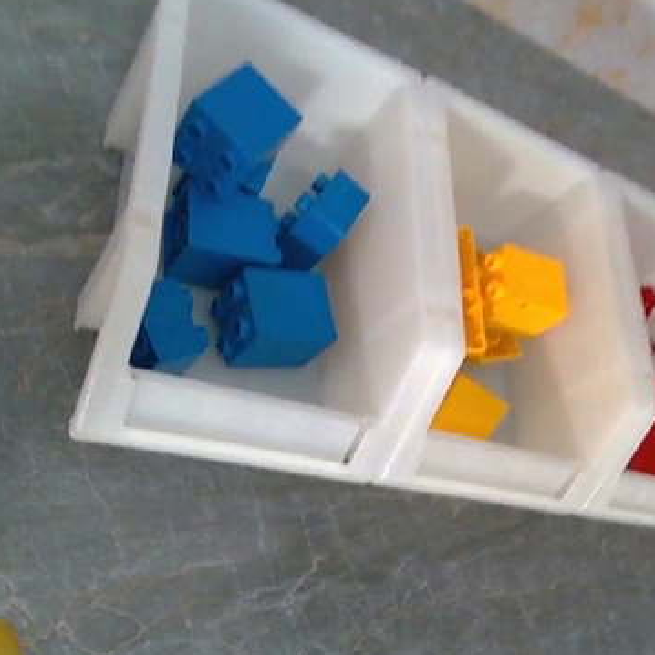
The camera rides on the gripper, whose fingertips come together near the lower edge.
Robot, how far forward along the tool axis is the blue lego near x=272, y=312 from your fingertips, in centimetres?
20.5cm
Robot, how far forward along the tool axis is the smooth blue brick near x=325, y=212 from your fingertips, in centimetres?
23.7cm
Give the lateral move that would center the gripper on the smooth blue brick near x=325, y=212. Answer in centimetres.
left 1.9cm
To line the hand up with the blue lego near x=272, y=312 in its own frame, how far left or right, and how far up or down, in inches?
left 1.6in and down 1.1in
